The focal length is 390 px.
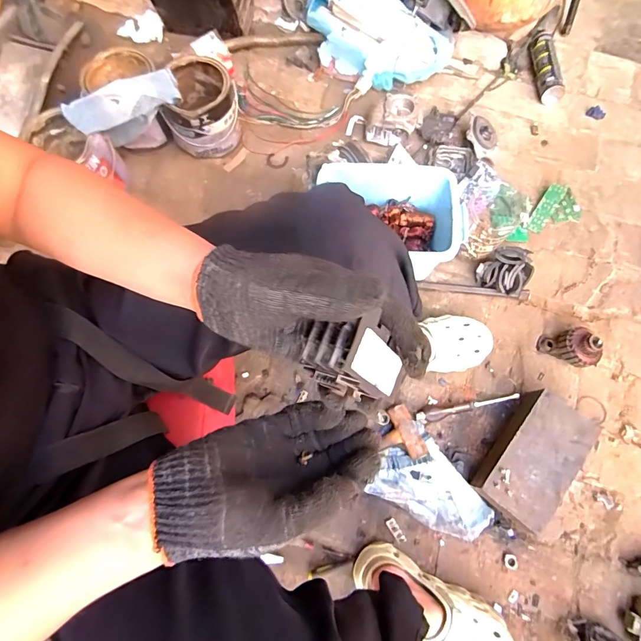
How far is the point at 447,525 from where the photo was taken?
0.682m

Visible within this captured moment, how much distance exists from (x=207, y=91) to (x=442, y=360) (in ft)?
2.749

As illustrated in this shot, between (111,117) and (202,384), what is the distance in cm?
63.6

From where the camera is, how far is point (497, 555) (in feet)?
2.200

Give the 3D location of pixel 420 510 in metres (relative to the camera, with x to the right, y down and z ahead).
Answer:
(0.176, 0.335, 0.683)

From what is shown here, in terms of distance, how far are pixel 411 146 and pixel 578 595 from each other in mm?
965

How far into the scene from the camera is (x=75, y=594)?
250mm

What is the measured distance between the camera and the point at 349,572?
0.664 metres

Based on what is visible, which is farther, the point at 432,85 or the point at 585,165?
the point at 432,85

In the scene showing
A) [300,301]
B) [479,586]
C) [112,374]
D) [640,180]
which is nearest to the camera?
[300,301]

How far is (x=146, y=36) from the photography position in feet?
3.706

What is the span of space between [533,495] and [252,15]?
1346mm

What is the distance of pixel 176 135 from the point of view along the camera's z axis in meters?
0.883

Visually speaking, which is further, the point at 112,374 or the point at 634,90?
the point at 634,90

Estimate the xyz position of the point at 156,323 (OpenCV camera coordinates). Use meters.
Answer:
(-0.190, 0.004, 0.447)

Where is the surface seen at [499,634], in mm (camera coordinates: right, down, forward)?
(272, 478, 589)

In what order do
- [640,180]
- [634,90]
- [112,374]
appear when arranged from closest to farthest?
[112,374], [640,180], [634,90]

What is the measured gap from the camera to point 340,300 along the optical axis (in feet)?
0.675

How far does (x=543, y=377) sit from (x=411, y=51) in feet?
2.678

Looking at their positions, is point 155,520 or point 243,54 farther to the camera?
point 243,54

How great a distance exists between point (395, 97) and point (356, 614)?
100.4cm

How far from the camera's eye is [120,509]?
244mm

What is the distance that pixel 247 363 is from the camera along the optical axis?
0.802m
